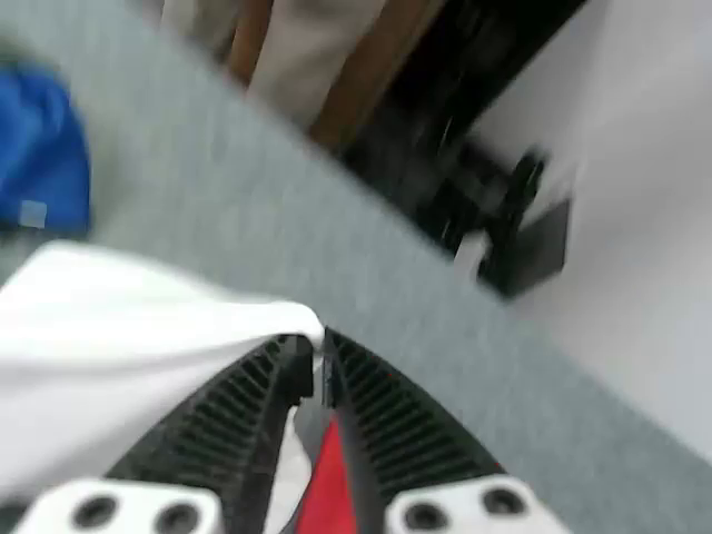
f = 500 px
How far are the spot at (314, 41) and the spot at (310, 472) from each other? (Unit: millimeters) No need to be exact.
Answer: 581 mm
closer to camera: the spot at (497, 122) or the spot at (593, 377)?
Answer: The spot at (593, 377)
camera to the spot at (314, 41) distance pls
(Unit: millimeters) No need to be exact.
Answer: 716 mm
